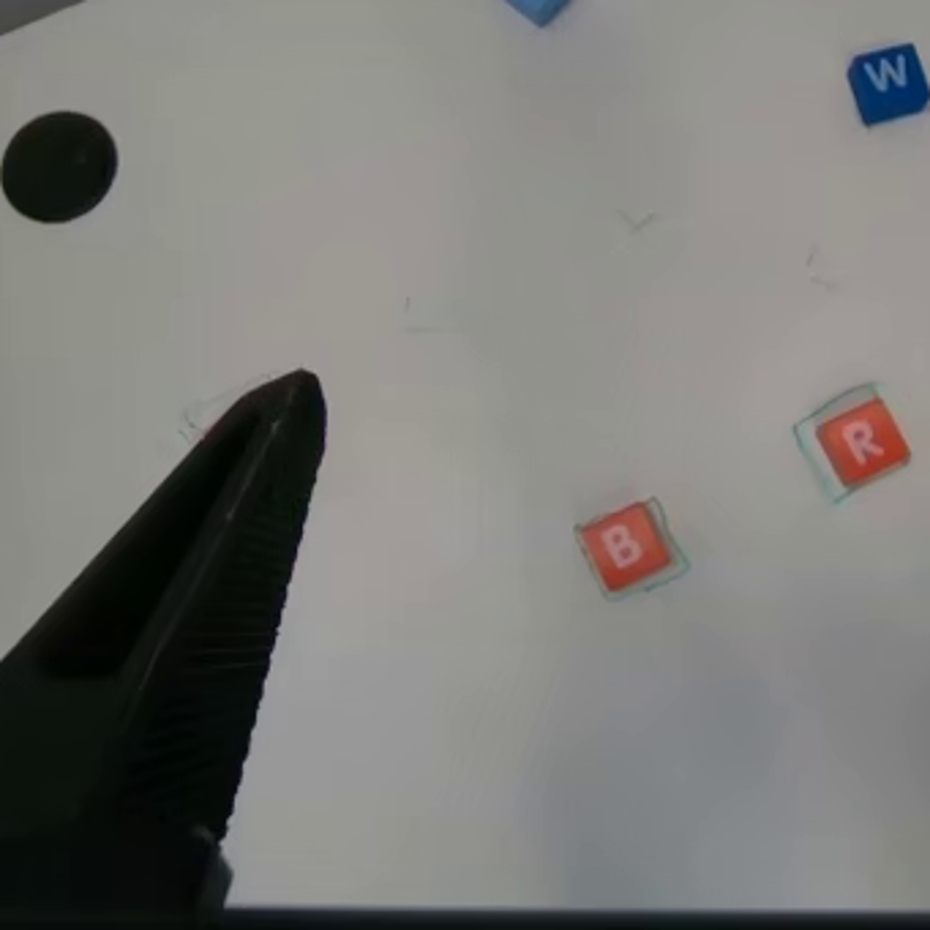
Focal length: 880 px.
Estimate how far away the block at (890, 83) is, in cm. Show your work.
Real size ≈ 3.3 cm
Edge pixels: (855, 93), (923, 74)
Size in the image = √((923 − 855)² + (93 − 74)²) = 71 px
Distance from the camera = focal length × real size / size in the image = 880 × 3.3 / 71 = 40.9 cm
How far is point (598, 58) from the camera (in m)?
0.434
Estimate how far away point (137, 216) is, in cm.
42.8
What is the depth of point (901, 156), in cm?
42.2
